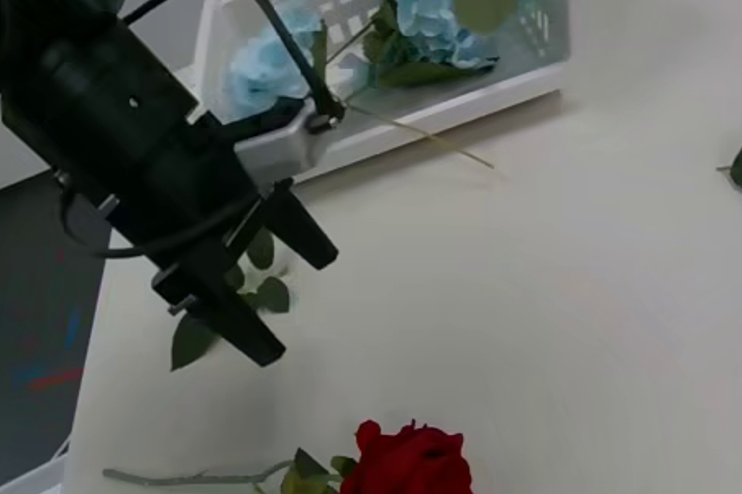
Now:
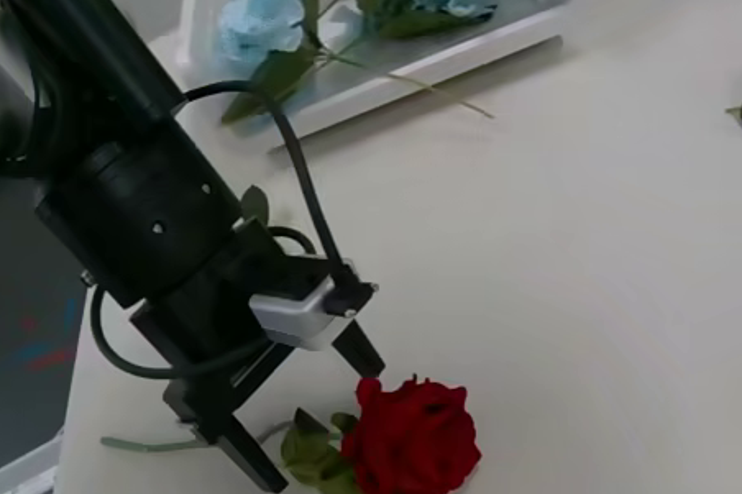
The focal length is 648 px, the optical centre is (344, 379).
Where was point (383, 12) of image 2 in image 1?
[389, 61]
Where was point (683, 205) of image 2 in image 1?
[676, 259]
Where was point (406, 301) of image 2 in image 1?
[406, 344]
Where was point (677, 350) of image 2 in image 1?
[668, 401]
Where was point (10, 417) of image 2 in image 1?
[8, 439]
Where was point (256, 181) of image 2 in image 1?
hidden
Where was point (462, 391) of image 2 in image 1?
[459, 437]
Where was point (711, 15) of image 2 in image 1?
[704, 76]
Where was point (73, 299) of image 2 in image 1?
[74, 322]
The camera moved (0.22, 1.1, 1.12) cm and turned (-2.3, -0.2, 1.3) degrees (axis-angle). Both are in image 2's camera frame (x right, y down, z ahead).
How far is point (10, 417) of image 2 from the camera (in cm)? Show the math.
Same point in image 1: (8, 439)
Lens distortion: small
With the camera's turn undone = (8, 439) rotated by (2.3, 0.2, -1.3) degrees = (13, 420)
Shift in x = 13 - 10 = 3 px, too small to triangulate
Estimated depth ~ 187.2 cm
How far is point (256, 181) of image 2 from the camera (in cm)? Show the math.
Same point in image 1: hidden, so can't triangulate
Estimated depth ~ 65.1 cm
